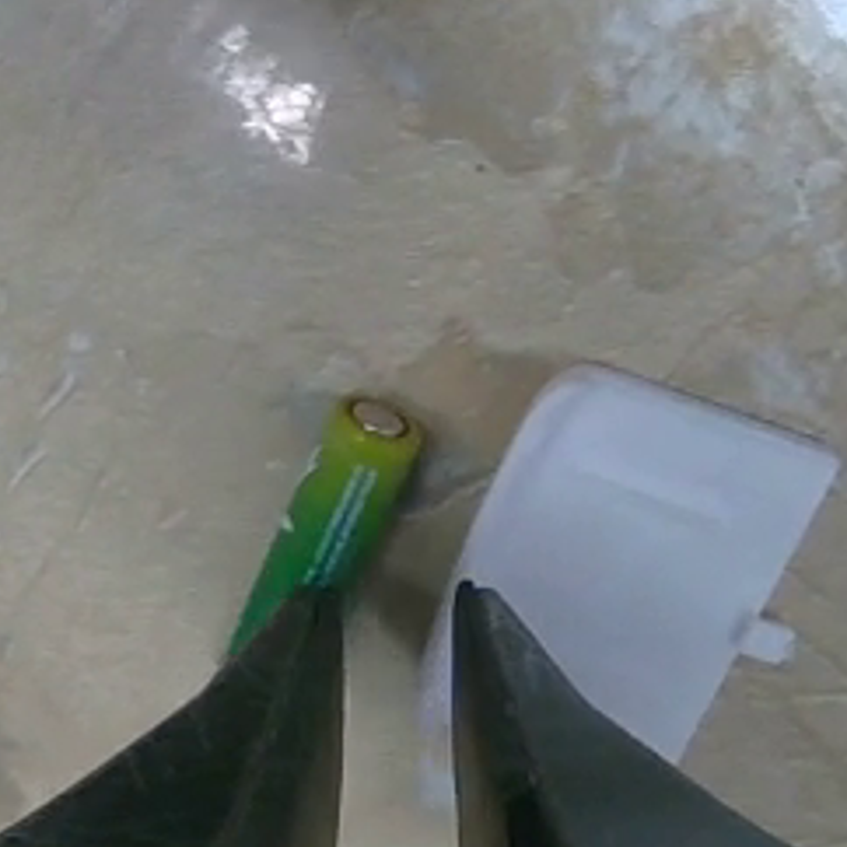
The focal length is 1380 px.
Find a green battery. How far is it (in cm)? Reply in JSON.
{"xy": [365, 456], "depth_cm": 14.8}
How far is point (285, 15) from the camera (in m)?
0.14
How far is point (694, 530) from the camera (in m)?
0.15
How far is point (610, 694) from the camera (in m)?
0.17
